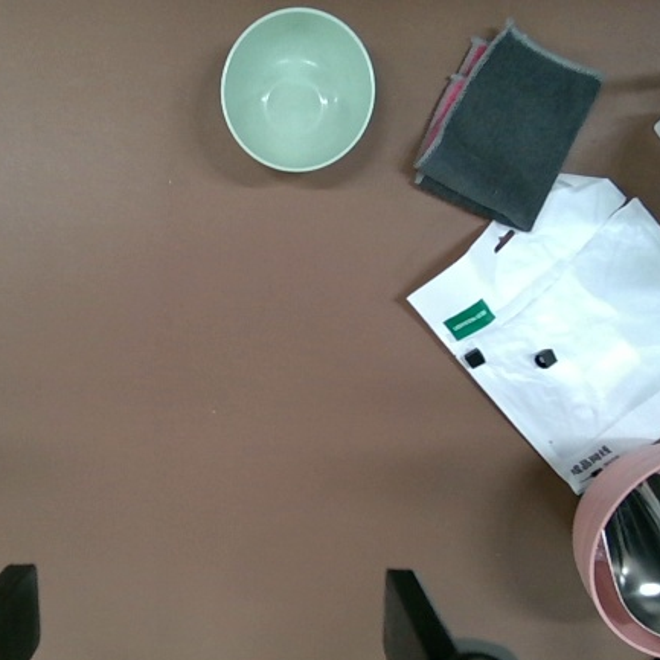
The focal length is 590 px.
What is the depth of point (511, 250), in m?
0.521
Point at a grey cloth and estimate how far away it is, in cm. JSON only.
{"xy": [500, 148], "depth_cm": 49.6}
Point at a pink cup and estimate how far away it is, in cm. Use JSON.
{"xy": [625, 473], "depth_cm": 51.9}
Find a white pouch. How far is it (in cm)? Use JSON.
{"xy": [589, 328], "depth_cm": 53.6}
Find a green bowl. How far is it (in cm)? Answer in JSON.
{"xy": [297, 80], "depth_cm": 49.1}
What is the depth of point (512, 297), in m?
0.528
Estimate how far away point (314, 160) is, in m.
0.485
